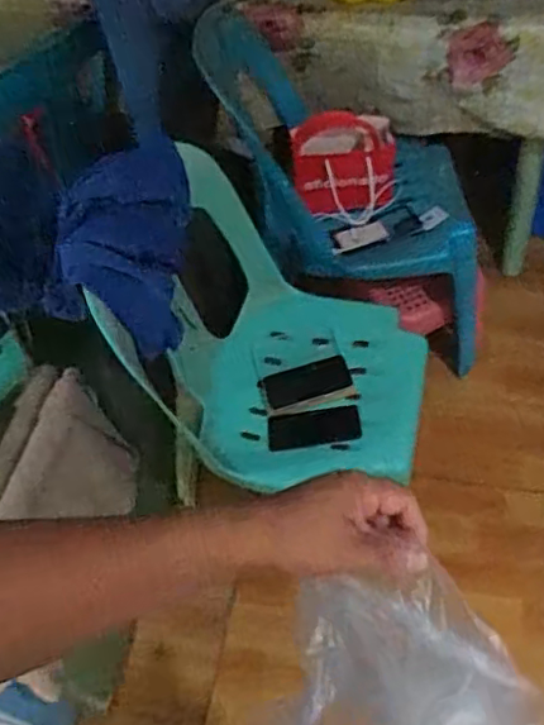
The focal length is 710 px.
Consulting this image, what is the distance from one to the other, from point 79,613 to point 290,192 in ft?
3.29

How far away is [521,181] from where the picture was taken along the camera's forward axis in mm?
1482

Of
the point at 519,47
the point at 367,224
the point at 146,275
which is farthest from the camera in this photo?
the point at 367,224

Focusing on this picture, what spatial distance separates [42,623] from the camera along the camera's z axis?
44.4 cm

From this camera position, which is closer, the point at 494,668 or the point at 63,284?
the point at 494,668

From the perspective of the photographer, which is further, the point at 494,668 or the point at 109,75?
the point at 109,75

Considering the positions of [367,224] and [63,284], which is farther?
[367,224]

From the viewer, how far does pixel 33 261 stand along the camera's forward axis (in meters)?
0.91

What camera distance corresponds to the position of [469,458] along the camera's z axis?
1.51 meters

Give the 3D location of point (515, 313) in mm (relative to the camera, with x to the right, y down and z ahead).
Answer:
(581, -119, 1629)

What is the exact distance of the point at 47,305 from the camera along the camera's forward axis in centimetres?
96.5

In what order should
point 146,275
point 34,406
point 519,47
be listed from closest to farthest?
point 146,275 < point 34,406 < point 519,47

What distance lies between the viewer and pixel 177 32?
48.69 inches

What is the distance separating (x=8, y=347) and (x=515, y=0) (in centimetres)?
105.9

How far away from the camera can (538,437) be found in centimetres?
147.8

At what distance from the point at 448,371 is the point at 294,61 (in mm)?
731

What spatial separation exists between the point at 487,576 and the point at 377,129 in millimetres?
862

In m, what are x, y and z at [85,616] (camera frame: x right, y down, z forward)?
(-0.109, 0.151, 0.451)

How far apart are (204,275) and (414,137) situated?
524mm

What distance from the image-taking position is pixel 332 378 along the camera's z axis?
3.936 ft

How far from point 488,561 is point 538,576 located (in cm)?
9.4

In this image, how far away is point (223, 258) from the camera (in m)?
1.23

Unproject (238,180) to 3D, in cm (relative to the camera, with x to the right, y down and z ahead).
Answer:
(-6.3, -37.3, 145.0)
